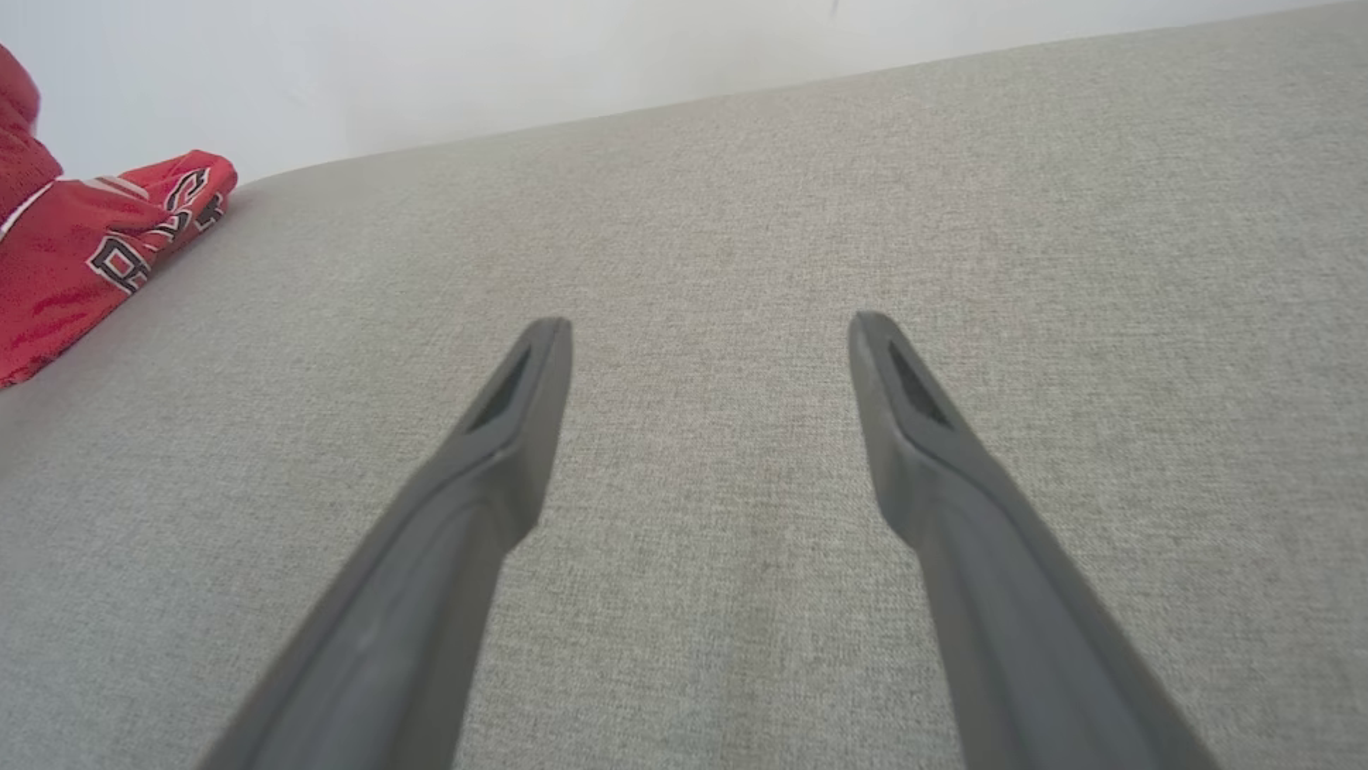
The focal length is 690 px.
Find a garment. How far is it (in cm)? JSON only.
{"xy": [85, 245], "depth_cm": 43.7}
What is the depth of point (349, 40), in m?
0.701
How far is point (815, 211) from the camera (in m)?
0.307
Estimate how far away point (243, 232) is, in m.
0.490
